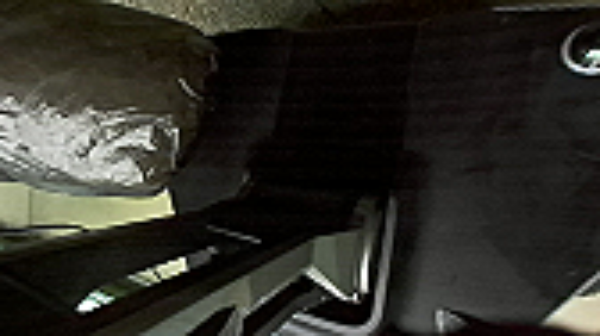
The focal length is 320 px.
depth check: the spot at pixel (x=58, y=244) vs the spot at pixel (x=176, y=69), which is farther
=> The spot at pixel (x=176, y=69) is deeper.
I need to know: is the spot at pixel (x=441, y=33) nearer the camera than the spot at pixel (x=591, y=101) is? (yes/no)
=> No.
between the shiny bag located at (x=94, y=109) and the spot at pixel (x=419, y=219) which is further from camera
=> That's the spot at pixel (x=419, y=219).
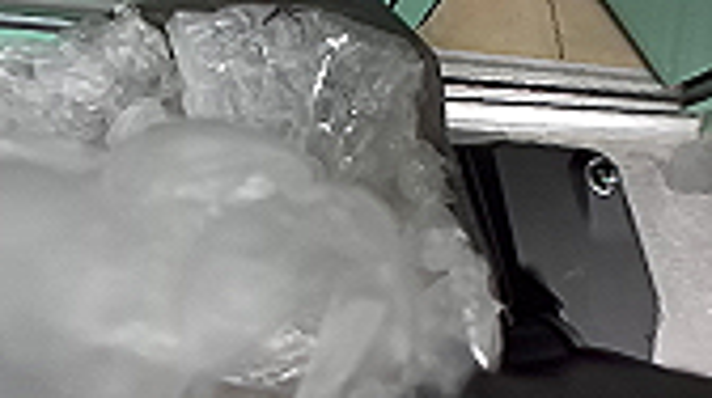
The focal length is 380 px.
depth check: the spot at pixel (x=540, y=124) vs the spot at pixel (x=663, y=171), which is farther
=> The spot at pixel (x=663, y=171) is deeper.
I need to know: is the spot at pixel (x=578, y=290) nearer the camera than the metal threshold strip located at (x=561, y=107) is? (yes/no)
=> Yes.
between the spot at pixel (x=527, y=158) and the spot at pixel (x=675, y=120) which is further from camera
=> That's the spot at pixel (x=675, y=120).
